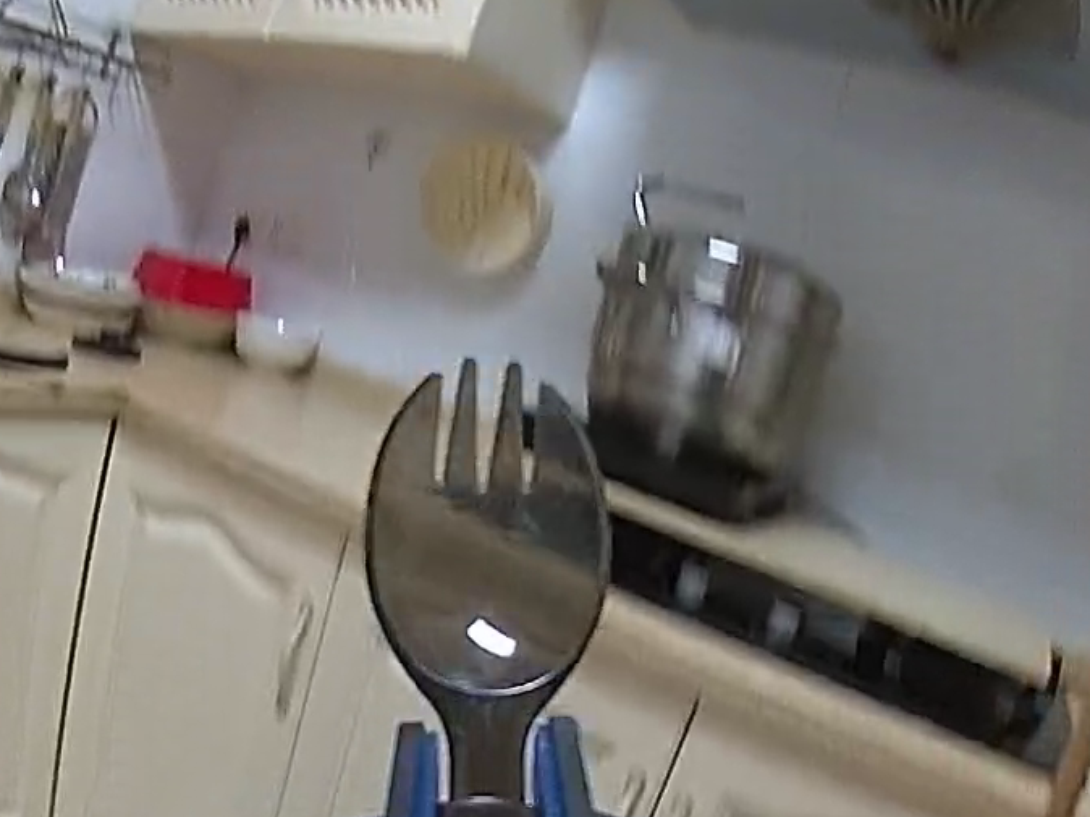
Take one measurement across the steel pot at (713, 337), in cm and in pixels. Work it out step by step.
Physical span ≈ 26.9 cm
Edge pixels: (602, 299), (826, 361)
Apparent span = √((826 - 602)² + (361 - 299)²) = 232 px
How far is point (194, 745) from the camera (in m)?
1.18
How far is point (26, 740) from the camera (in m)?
1.28
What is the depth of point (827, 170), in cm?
131.0
